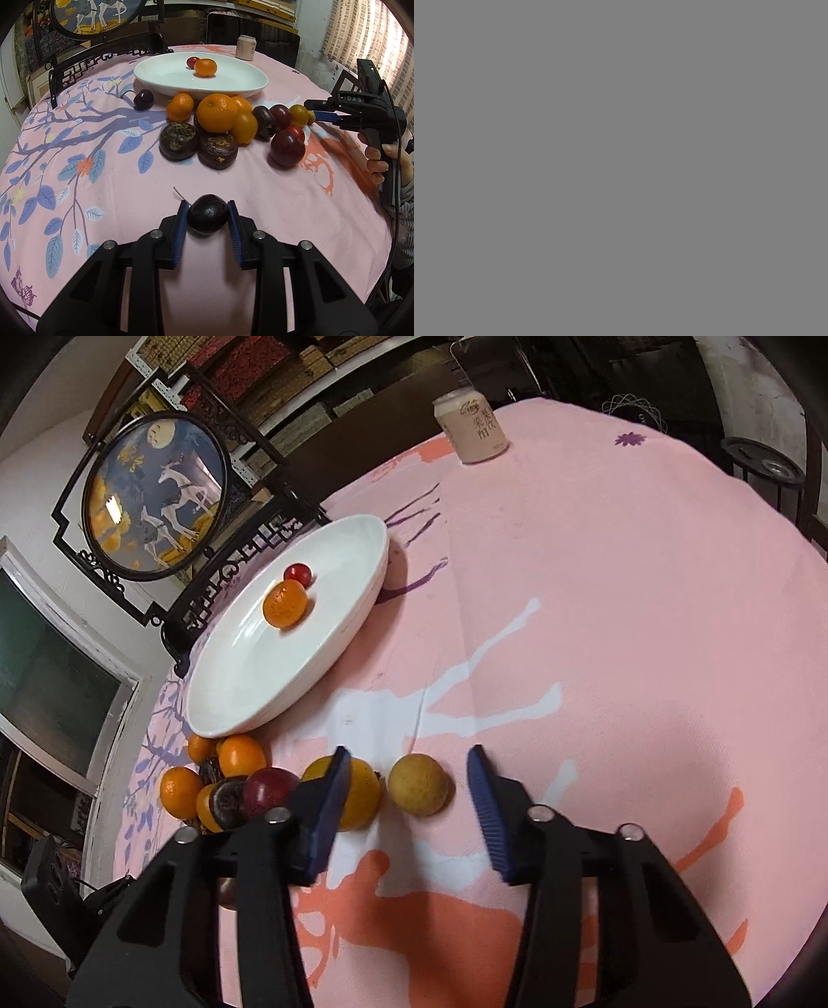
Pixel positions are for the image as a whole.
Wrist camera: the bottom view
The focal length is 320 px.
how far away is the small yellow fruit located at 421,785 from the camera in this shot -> It's about 11.6 cm away.
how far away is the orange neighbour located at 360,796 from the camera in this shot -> It's about 12.6 cm away.
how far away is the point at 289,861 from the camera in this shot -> It's about 6.4 cm away.
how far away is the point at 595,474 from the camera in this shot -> It's about 18.0 cm away.
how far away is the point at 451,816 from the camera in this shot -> It's about 12.0 cm away.
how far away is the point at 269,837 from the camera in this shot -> It's about 6.7 cm away.
